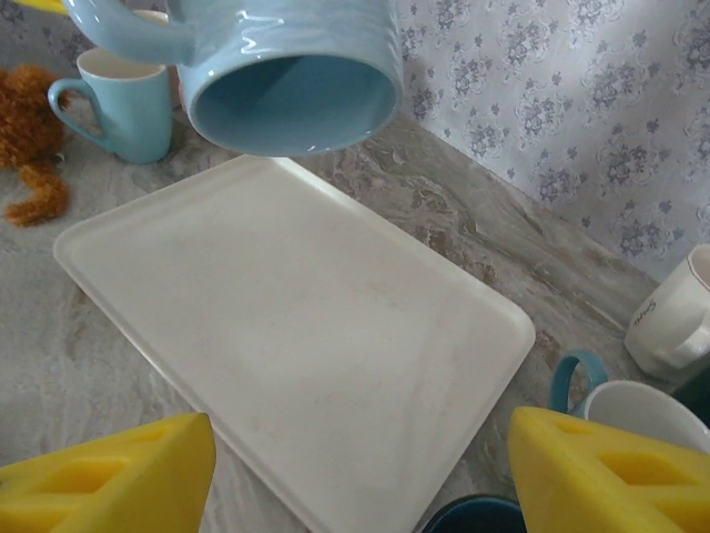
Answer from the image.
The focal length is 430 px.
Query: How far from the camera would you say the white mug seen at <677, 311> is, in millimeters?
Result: 346 mm
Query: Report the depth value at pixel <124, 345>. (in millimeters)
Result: 337 mm
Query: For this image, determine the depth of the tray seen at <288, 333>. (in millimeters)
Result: 367 mm
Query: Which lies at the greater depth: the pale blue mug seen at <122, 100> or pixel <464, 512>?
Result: The pale blue mug seen at <122, 100>
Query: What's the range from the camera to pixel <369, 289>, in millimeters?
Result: 416 mm
